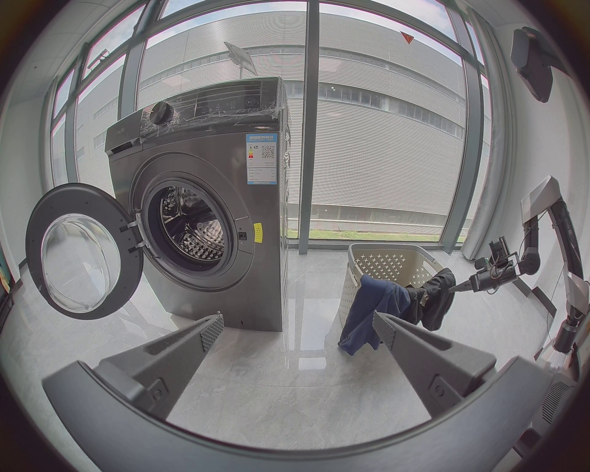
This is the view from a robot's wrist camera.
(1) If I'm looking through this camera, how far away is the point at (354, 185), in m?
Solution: 1.112 m
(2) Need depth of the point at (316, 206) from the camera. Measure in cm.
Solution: 119.6 cm
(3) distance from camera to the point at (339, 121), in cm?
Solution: 90.1 cm
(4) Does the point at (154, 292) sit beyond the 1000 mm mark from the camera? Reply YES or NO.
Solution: NO
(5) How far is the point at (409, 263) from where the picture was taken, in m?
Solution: 0.659 m
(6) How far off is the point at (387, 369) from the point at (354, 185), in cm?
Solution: 111.8 cm
